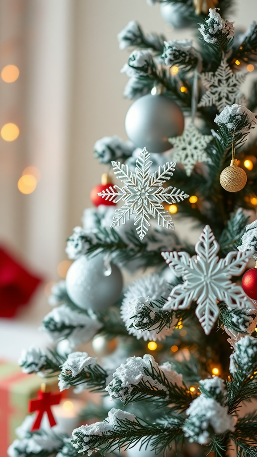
Q1. how wide the gold glitter bauble at [233, 177] is?
A) 1.2 in
B) 0.5 in
C) 2.5 in
D) 5.2 in
A1. A) 1.2 in

Q2. Whats the length of the large glittered snowflake at [207, 279]
A) 4.5 in
B) 3.0 in
C) 1.9 in
A2. A) 4.5 in

Q3. Let's figure out how wide the matte silver ball ornament at [154, 122] is.
A) 0.9 in
B) 1.6 in
C) 2.8 in
A3. C) 2.8 in

Q4. The gold glitter bauble at [233, 177] and the red ball ornament at [100, 189]: distance?
A) 8.6 in
B) 4.0 in
A4. A) 8.6 in

Q5. Width across the red ball ornament at [100, 189], please.
A) 0.8 in
B) 4.8 in
C) 2.7 in
D) 1.5 in
A5. D) 1.5 in

Q6. Any idea how far the matte silver ball ornament at [154, 122] is from the large glittered snowflake at [207, 279]?
A) 3.8 in
B) 8.2 in
C) 1.7 in
A6. B) 8.2 in

Q7. What depth does the camera see the matte silver ball ornament at [154, 122] at?
A) 30.0 in
B) 60.7 in
A7. A) 30.0 in

